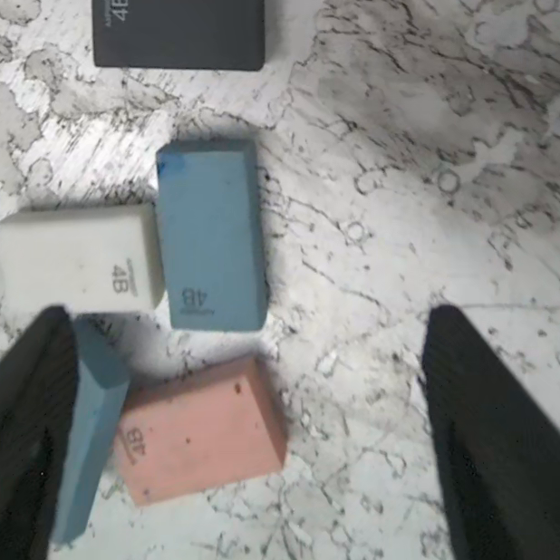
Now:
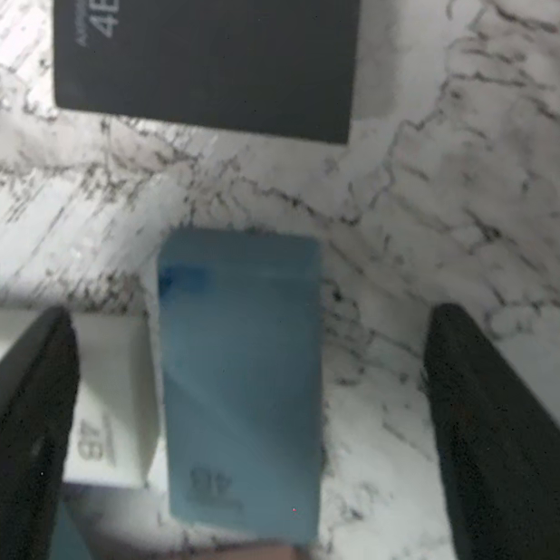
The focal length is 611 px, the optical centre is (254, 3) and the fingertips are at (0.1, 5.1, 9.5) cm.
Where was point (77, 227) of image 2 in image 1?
[109, 151]
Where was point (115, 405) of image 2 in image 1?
[135, 258]
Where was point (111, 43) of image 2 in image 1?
[125, 24]
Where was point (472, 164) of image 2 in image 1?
[336, 84]
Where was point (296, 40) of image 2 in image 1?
[226, 14]
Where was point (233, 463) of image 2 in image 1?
[206, 285]
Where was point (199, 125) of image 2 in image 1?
[178, 69]
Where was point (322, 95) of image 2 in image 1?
[242, 44]
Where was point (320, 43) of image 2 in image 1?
[238, 14]
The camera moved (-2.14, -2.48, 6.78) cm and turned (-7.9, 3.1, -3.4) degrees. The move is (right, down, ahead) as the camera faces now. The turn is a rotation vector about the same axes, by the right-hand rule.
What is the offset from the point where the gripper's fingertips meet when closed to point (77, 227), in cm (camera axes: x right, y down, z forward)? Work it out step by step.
Same point in image 1: (109, 151)
Lens distortion: small
Without the rotation = (109, 151) rotated by (7.9, -3.1, 3.4) degrees = (71, 56)
Shift in y = 56 - 227 = -171 px
Pixels from centre = 56 - 3 = 53 px
Depth = (focal length * move down - pixels from centre * move ahead) / shift = (611 * (-2.48) - 53 * 6.78) / (-171) = (-1515.28 - 359.34) / (-171) = -1874.62 / (-171) = 11.0 cm
Right of the camera ≈ -3.2 cm
Down from the camera ≈ 3.8 cm
Offset = (right, down, depth) - fingertips = (-3.2, 3.8, 11.0) - (0.1, 5.1, 9.5) = (-3.3, -1.3, 1.5) cm
Would the fingertips close on that exact spot? no
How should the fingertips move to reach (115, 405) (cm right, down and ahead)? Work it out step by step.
Same point in image 1: (135, 258)
Lens distortion: small
Without the rotation = (135, 258) rotated by (7.9, -3.1, 3.4) degrees = (94, 158)
Shift in y = 158 - 405 = -247 px
Pixels from centre = 158 - 3 = 155 px
Depth = (focal length * move down - pixels from centre * move ahead) / shift = (611 * (-2.48) - 155 * 6.78) / (-247) = (-1515.28 - 1050.9) / (-247) = -2566.18 / (-247) = 10.4 cm
Right of the camera ≈ -2.4 cm
Down from the camera ≈ 6.4 cm
Offset = (right, down, depth) - fingertips = (-2.4, 6.4, 10.4) - (0.1, 5.1, 9.5) = (-2.5, 1.3, 0.9) cm
Would the fingertips close on that exact spot? maybe
